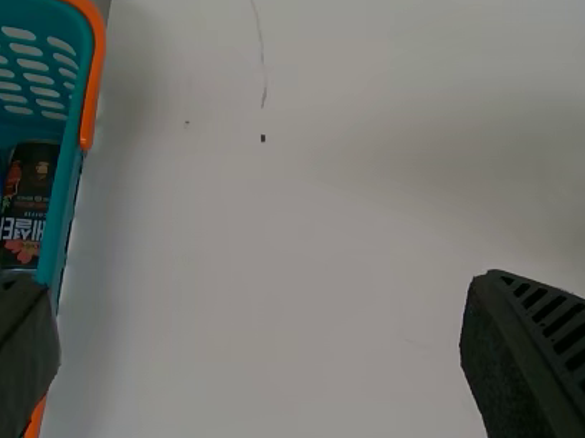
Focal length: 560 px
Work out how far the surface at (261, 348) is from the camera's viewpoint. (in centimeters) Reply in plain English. From where the picture was taken, the surface at (261, 348) is about 39 centimeters away.
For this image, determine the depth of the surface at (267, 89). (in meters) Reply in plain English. The surface at (267, 89) is at a depth of 0.45 meters.
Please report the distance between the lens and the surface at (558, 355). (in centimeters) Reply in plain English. Seen from the camera, the surface at (558, 355) lies at a depth of 9 centimeters.
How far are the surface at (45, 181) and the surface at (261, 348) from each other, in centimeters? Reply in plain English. The 3D distance between the surface at (45, 181) and the surface at (261, 348) comes to 24 centimeters.
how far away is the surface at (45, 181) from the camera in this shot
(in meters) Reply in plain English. The surface at (45, 181) is at a depth of 0.47 meters.
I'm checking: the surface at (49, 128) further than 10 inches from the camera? yes
